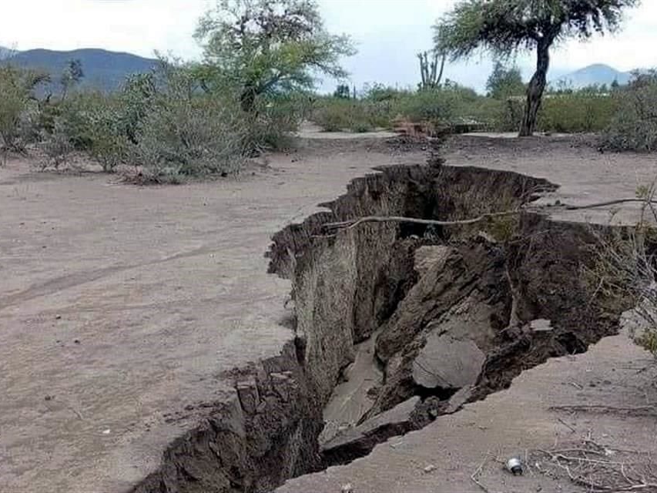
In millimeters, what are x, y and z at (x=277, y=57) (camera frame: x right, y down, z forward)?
(-1340, -4983, 21934)

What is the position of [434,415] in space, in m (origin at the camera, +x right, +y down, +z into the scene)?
(0.79, 1.26, 6.24)

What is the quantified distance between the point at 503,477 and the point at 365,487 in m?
0.61

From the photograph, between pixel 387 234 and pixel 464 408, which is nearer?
pixel 464 408

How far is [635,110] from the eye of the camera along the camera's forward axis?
20028 millimetres

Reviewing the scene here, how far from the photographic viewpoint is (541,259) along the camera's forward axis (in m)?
9.32

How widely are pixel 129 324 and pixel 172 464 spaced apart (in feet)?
6.52

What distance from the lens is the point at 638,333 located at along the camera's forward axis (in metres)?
5.74

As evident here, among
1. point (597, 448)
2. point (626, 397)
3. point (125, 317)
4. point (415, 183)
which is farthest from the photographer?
point (415, 183)

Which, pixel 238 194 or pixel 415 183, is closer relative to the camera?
pixel 238 194

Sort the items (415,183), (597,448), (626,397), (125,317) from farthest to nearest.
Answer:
(415,183), (125,317), (626,397), (597,448)

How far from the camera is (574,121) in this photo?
25531mm

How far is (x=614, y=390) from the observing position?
4.67 meters

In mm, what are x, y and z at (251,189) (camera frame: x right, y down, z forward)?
(-1259, -925, 13599)

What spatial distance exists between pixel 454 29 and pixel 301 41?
4.62 meters

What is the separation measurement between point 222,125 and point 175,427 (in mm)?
12839

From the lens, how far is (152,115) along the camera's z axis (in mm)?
16274

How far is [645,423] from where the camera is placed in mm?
4202

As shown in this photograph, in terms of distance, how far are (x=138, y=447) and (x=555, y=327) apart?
16.0 ft

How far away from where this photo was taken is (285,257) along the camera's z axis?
8783mm

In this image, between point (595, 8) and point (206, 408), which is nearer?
point (206, 408)

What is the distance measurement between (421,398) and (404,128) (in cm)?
1733

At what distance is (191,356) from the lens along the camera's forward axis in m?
5.02
